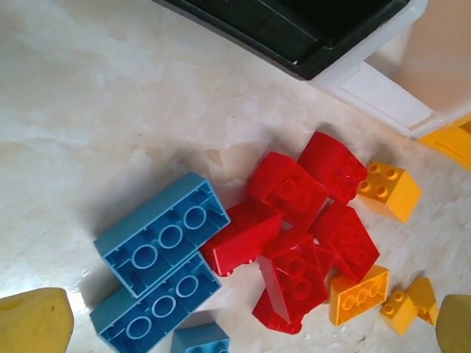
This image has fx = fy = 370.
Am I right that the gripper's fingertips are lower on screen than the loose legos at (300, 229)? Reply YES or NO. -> YES.
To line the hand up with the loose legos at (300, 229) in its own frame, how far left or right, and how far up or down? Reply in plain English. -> To center the loose legos at (300, 229) on the tool axis, the gripper moves 2.8 cm to the right and 6.0 cm down.
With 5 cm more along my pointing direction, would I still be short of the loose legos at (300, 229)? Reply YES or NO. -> YES
